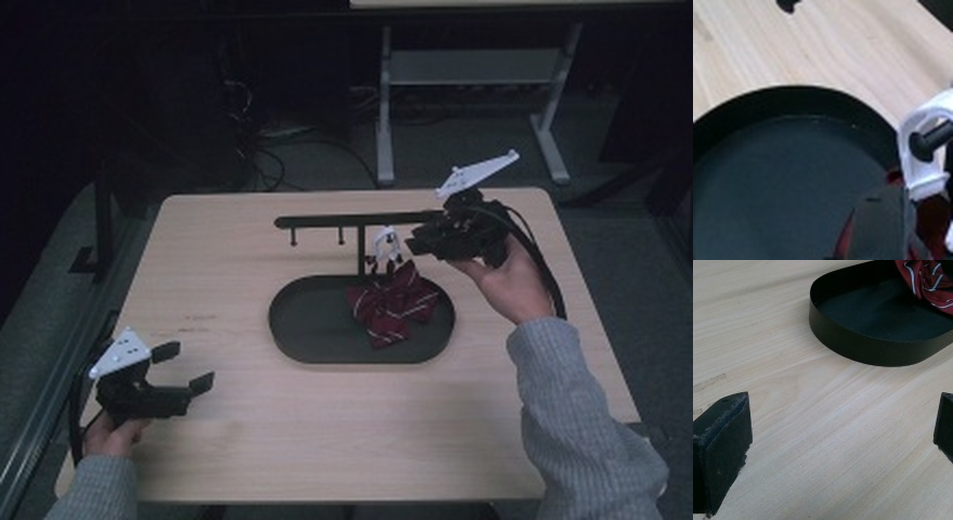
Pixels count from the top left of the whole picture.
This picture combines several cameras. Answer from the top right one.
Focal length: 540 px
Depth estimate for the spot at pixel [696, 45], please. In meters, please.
around 0.439 meters
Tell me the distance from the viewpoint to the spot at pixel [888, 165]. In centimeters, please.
around 34.1 centimeters
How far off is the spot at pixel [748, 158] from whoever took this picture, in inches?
around 14.2 inches
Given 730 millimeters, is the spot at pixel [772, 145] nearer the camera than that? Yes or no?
yes
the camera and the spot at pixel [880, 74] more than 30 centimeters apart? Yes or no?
yes
